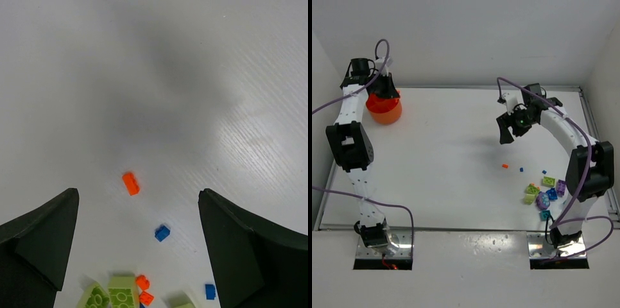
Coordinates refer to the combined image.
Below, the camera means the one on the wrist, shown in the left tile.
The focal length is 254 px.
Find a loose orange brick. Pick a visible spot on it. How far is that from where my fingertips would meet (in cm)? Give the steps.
Where the fingertips would meet: at (137, 193), depth ≈ 14.9 cm
Loose orange brick: at (130, 183), depth ≈ 28.2 cm
Ahead = object depth − fingertip depth = 28.2 − 14.9 = 13.3 cm
Right of the fingertips ≈ -1.1 cm
Down from the fingertips ≈ 0.7 cm
Straight-line distance = √(ahead² + right² + down²) = √(13.3² + (-1.1)² + 0.7²) = 13.4 cm
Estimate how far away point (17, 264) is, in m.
0.076
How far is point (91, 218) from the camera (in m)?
0.310
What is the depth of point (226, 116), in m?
0.248
